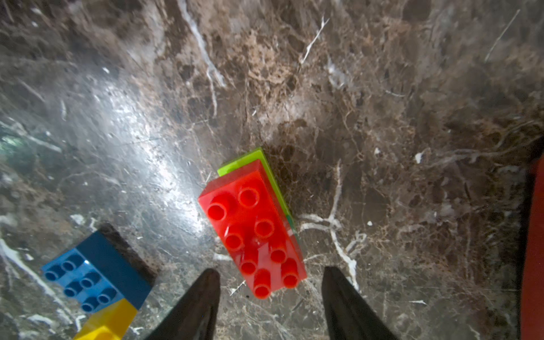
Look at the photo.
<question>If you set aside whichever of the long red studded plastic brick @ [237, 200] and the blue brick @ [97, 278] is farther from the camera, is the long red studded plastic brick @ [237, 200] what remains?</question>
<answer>yes</answer>
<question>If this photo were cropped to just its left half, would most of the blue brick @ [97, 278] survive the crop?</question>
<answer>yes</answer>
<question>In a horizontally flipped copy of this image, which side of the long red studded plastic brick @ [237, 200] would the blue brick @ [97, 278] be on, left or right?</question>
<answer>right</answer>
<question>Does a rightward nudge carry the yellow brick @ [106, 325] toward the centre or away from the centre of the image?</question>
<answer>toward the centre</answer>
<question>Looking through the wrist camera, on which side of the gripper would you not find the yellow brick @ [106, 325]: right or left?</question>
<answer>right</answer>
